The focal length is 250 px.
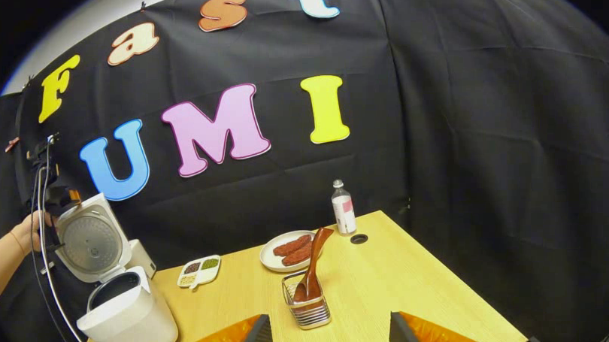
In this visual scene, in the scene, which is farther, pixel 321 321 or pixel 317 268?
pixel 317 268

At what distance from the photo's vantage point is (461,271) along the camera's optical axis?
76.0 centimetres

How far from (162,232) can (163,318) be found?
1.796ft

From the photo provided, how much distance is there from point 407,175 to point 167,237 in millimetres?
1093

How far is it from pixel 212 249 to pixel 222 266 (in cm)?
21.2

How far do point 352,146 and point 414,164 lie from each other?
0.291 metres

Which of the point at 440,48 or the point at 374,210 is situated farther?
the point at 374,210

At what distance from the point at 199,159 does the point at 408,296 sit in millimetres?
811

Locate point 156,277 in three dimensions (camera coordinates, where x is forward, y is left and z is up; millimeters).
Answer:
(711, 589, -425)

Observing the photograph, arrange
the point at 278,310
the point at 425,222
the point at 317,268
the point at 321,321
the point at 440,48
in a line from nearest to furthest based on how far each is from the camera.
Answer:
the point at 321,321 < the point at 278,310 < the point at 317,268 < the point at 440,48 < the point at 425,222

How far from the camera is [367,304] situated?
396 millimetres

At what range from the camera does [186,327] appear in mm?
426

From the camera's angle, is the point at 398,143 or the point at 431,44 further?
the point at 398,143

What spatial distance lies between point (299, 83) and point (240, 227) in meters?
0.665

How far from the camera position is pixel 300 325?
36.6 centimetres

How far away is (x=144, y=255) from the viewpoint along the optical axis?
0.727m

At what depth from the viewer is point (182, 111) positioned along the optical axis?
0.782m

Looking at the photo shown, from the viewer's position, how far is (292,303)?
370 millimetres

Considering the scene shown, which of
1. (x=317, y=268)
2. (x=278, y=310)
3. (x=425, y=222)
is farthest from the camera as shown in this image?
(x=425, y=222)

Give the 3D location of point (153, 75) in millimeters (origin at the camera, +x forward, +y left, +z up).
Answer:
(727, 587, 454)

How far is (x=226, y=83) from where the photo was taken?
0.808 meters

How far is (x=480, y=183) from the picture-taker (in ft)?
2.236

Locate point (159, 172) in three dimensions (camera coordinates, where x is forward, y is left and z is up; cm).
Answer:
(79.5, 55.2, 2.0)
